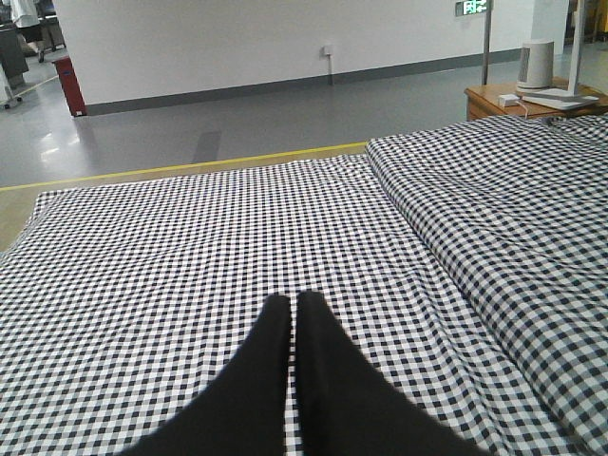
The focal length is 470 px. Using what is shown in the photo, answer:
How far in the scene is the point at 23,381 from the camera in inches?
29.87

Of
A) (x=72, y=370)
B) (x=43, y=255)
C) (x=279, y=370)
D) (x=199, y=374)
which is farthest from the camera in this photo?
(x=43, y=255)

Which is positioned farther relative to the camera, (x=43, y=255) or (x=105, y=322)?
(x=43, y=255)

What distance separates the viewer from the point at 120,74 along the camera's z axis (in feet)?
14.44

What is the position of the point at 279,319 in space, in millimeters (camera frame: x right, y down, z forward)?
(-3, 24, 101)

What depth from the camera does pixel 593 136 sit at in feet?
4.15

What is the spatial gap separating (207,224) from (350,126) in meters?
2.33

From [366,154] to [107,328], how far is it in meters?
0.89

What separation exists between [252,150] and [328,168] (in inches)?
70.43

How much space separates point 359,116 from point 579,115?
2.01 metres

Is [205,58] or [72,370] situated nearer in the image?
[72,370]

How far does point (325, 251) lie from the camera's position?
0.99 meters

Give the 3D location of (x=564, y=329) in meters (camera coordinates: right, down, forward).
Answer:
(0.350, 0.154, 0.610)

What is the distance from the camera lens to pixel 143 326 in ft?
2.76

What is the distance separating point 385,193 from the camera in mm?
1206

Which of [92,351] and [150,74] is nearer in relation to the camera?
[92,351]

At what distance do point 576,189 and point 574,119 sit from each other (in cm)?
61.2

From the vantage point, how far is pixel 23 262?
111.9 centimetres

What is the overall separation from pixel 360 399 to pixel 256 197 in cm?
122.9

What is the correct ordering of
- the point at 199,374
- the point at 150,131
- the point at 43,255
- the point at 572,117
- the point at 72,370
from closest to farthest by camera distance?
1. the point at 199,374
2. the point at 72,370
3. the point at 43,255
4. the point at 572,117
5. the point at 150,131

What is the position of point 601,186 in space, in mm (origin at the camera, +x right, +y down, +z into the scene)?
(600, -43, 919)

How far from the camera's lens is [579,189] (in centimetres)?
92.7

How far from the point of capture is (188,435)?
0.06 metres
